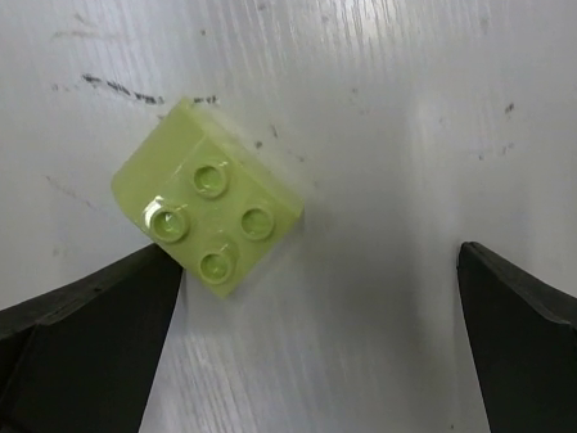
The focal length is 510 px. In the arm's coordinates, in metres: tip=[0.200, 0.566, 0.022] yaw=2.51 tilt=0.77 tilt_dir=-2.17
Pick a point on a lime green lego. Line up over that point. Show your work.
Lime green lego: at (192, 188)
Where the gripper would land: (317, 251)
Error right in the picture: about -0.030 m
Error up in the picture: about 0.022 m
Picture right, in the arm's axes = (cos(yaw), sin(yaw)) = (cos(2.51), sin(2.51)) = (-0.807, 0.590)
Picture up, in the arm's axes = (-sin(yaw), cos(yaw)) = (-0.590, -0.807)
Move = error right * picture right + error up * picture up = -0.030 * (-0.807, 0.590) + 0.022 * (-0.590, -0.807) = (0.011, -0.035) m
Target = tip + move = (0.200, 0.566) + (0.011, -0.035) = (0.211, 0.531) m
Distance to move = sqrt(0.011^2 + (-0.035)^2) = 0.037 m
Lined up to begin with (within 0.02 m)? 0.037 >= 0.02, so no
